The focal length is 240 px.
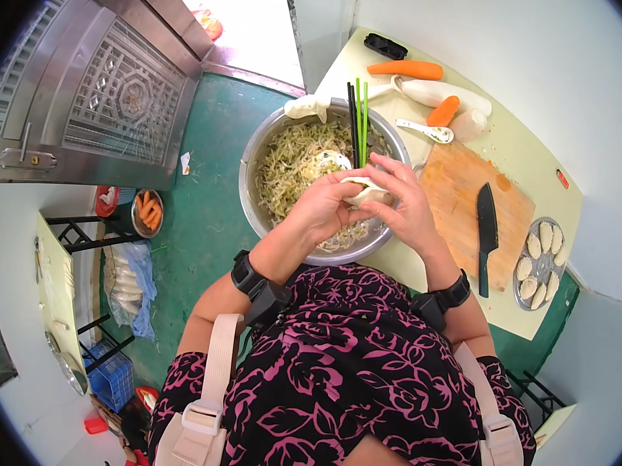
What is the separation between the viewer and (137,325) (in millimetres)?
1356

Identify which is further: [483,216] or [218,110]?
[218,110]

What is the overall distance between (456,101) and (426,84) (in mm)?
85

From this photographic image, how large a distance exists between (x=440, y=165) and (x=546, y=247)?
0.489 metres

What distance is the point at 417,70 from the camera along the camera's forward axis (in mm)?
450

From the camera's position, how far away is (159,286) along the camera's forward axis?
53.50 inches

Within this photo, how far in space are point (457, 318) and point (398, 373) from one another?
0.599ft

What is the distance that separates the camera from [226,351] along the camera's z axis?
0.212 metres

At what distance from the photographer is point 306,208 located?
26.7cm

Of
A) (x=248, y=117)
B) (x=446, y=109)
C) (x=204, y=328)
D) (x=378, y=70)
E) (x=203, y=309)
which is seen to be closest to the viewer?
(x=204, y=328)

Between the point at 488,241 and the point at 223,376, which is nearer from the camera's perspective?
the point at 223,376

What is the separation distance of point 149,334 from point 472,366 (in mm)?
1955

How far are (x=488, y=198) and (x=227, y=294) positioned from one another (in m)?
0.606

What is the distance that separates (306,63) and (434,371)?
947 mm

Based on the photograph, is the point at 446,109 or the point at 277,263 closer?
the point at 277,263

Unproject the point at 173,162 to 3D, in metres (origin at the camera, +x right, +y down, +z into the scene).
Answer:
(-0.843, -0.427, 1.236)

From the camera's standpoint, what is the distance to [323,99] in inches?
16.10

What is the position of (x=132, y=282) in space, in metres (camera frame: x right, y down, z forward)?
(-1.184, 0.322, 1.232)

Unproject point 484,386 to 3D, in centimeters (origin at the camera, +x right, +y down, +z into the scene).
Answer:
(18.6, 16.8, 16.7)

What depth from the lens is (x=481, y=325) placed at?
280 mm

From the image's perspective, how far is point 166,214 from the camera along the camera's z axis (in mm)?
1310

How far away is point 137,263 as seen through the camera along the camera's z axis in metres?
1.197

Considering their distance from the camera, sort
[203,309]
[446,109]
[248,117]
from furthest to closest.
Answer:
[248,117], [446,109], [203,309]
